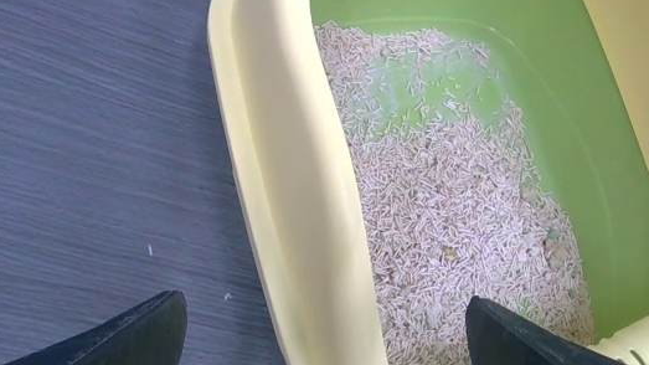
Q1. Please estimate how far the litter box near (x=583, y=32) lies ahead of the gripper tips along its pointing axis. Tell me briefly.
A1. Around 27.3 cm forward.

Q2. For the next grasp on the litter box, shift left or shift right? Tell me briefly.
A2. Looks like right.

